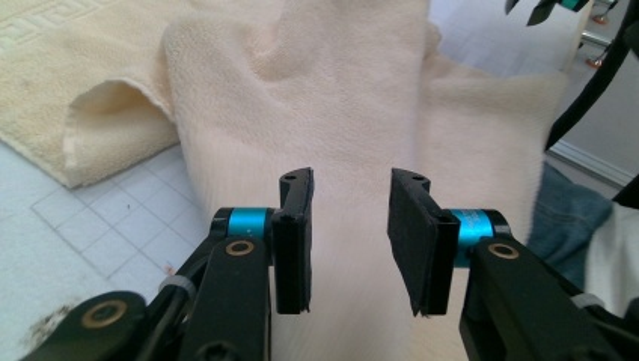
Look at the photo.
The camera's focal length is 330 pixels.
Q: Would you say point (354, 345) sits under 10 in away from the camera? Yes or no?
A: yes
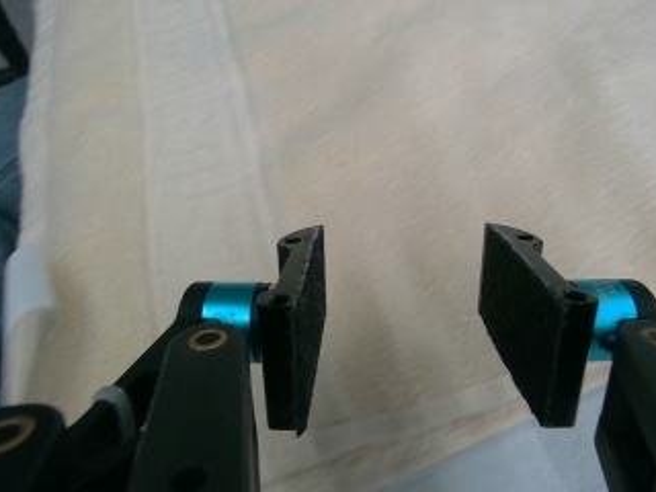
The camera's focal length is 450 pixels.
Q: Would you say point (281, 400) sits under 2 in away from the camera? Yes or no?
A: no
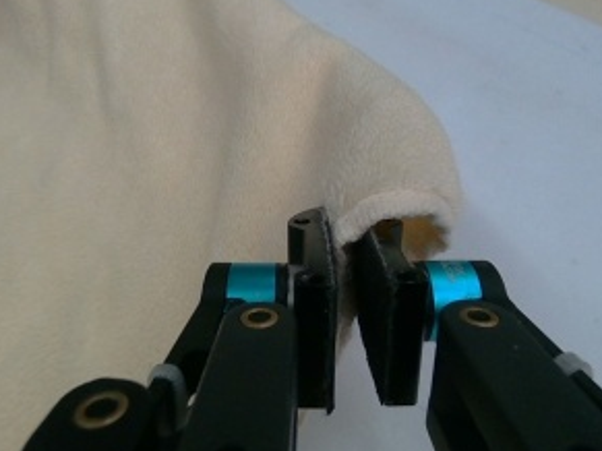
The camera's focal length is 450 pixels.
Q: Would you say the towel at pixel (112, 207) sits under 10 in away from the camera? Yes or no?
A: yes
